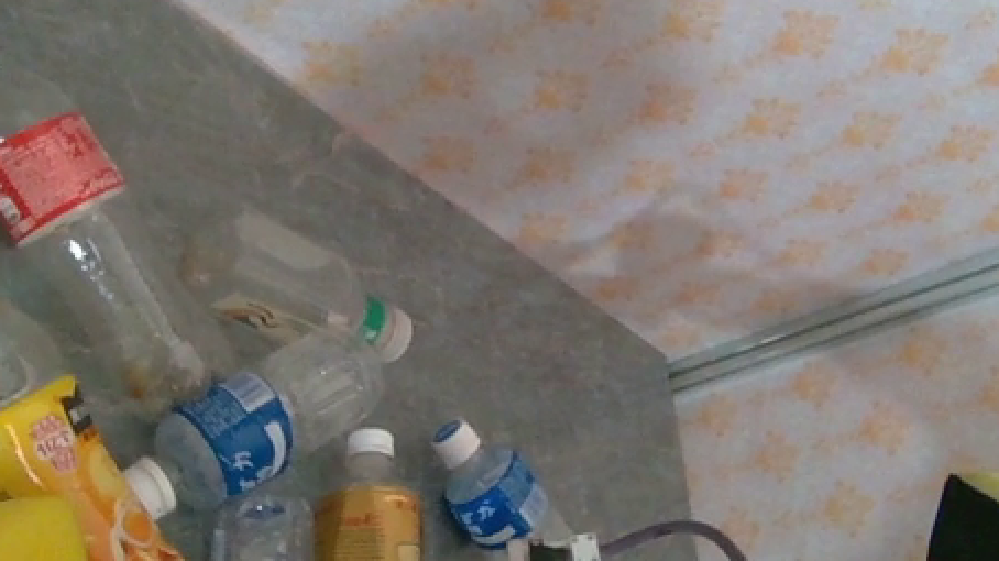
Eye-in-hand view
How far ahead, along the approach direction, is the white-capped bottle at (262, 273) from the gripper fingers (centimetres)? Answer: 37.7 cm
Before grasping the white-capped bottle at (262, 273), does the gripper need to go left? Answer: yes
